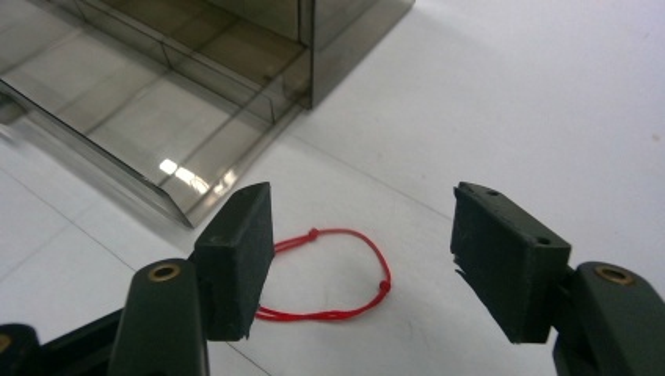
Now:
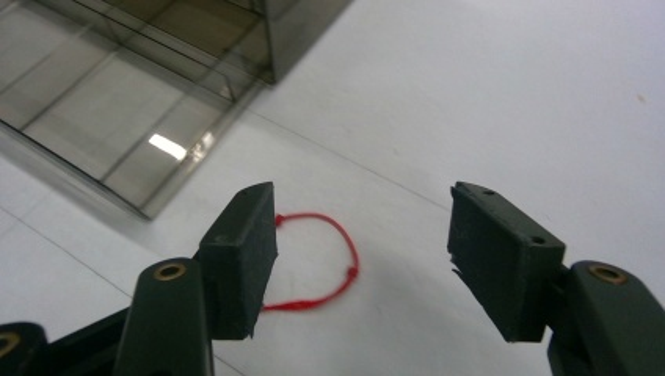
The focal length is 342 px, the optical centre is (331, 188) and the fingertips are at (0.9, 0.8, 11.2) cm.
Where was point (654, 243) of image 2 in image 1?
out of view
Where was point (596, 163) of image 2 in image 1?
[616, 196]
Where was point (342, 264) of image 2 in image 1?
[375, 279]
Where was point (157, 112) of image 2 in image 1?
[204, 131]
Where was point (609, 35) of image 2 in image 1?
[620, 79]
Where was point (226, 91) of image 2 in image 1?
[268, 115]
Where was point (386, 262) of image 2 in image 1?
[417, 278]
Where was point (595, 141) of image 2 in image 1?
[613, 175]
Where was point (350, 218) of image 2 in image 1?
[382, 236]
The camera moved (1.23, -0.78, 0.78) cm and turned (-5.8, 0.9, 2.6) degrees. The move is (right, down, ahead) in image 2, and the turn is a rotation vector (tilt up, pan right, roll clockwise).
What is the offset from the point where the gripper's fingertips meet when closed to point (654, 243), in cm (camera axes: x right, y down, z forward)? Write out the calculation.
Same point in image 1: out of view, so can't triangulate
Depth by eye ≈ 14.3 cm
Right of the camera ≈ 13.7 cm
Down from the camera ≈ 2.3 cm
From the fingertips = (right, down, depth) − fingertips = (13.7, 2.3, 14.3) − (0.9, 0.8, 11.2) = (12.8, 1.5, 3.1) cm
Between the fingers? no
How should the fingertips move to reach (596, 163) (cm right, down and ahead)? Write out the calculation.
Same point in image 1: (616, 196)
Lens distortion: small
Corrected for the turn = (616, 196) rotated by (5.8, -0.9, -2.6) degrees = (608, 149)
Shift in y = 149 − 163 = -14 px
Pixels from centre = 149 − 188 = -39 px
Depth = (focal length × move down − pixels from centre × move ahead) ÷ shift = (342 × (-0.78) − (-39) × 0.78) ÷ (-14) = (-266.76 − (-30.42)) ÷ (-14) = -236.34 ÷ (-14) = 16.9 cm
Right of the camera ≈ 13.3 cm
Down from the camera ≈ -1.2 cm
From the fingertips = (right, down, depth) − fingertips = (13.3, -1.2, 16.9) − (0.9, 0.8, 11.2) = (12.4, -2.0, 5.7) cm
Between the fingers? no
